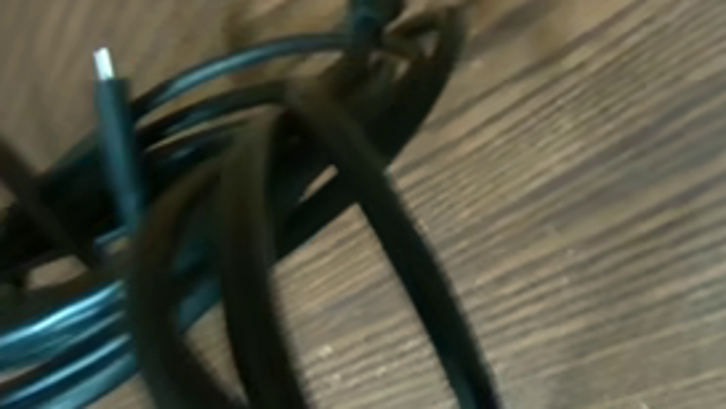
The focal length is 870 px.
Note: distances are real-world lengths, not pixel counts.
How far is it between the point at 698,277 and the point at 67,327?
0.12 meters

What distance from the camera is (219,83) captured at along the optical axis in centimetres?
23.0

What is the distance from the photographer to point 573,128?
0.582 feet

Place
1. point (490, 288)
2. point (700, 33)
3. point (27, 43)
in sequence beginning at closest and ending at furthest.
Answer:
point (700, 33) → point (490, 288) → point (27, 43)

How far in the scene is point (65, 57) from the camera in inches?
10.50

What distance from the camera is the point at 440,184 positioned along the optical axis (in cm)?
20.6

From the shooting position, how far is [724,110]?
0.513 ft

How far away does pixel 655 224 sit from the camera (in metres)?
0.18

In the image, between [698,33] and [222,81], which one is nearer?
[698,33]

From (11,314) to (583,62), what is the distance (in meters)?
0.11

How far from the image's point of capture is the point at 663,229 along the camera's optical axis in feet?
0.58

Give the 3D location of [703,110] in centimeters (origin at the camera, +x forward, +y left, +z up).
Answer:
(15.9, -6.5, 1.8)

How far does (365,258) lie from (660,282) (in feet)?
0.27

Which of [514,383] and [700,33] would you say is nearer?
[700,33]

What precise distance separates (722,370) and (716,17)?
8.0 centimetres

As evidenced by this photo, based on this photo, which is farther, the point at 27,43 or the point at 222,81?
the point at 27,43

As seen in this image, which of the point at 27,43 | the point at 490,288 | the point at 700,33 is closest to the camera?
the point at 700,33

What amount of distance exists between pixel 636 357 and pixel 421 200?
0.06 m

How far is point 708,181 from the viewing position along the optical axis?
0.17m

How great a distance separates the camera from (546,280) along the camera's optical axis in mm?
200

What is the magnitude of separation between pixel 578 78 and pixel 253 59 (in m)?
0.08

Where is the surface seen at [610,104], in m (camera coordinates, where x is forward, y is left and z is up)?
(0.170, -0.050, 0.020)

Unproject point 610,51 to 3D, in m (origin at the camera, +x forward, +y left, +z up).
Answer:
(0.165, -0.049, 0.030)
